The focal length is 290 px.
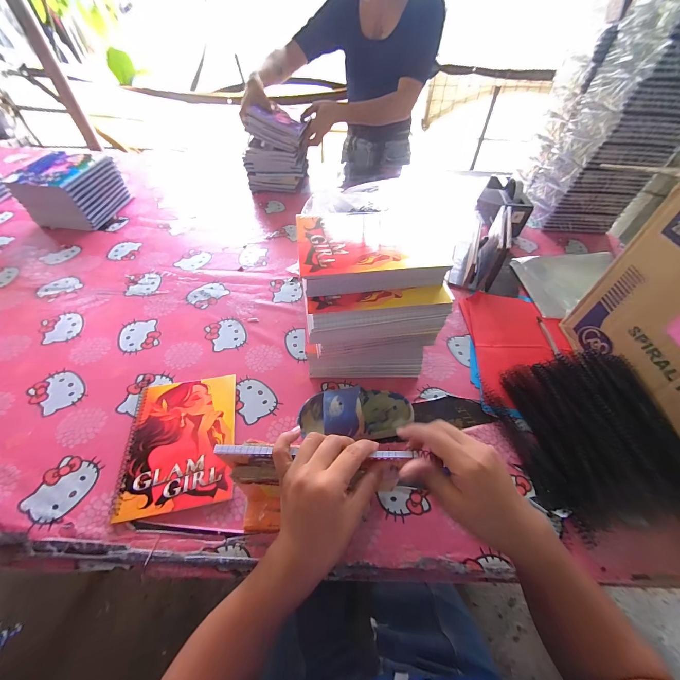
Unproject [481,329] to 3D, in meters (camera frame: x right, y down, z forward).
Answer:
(0.285, -0.021, 0.594)

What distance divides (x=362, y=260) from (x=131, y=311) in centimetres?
51.5

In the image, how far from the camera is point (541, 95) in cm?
139.2

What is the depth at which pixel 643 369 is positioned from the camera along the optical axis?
443 mm

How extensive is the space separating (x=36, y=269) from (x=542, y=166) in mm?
1376

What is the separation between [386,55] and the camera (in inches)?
42.13

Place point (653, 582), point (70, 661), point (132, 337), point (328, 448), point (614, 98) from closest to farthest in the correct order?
1. point (328, 448)
2. point (653, 582)
3. point (132, 337)
4. point (614, 98)
5. point (70, 661)

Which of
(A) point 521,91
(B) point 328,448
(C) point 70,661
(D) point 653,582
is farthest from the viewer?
(A) point 521,91

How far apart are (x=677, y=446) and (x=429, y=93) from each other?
169.2cm

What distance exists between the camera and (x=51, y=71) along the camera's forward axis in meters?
1.143

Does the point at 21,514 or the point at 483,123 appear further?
the point at 483,123

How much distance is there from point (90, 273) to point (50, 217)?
248 mm

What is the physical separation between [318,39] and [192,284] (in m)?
1.035

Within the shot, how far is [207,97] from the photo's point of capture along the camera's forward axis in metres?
1.472

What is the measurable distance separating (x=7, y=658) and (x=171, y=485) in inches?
63.43

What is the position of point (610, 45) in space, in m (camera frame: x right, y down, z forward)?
(0.613, -0.668, 0.666)

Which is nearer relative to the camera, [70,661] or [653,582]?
[653,582]

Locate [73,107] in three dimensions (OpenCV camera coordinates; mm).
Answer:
(-1105, -966, 1222)

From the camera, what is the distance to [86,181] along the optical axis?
2.476ft

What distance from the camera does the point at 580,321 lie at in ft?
1.866

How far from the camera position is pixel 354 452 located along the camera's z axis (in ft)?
0.873

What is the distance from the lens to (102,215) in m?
0.801

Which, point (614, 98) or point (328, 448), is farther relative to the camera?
point (614, 98)
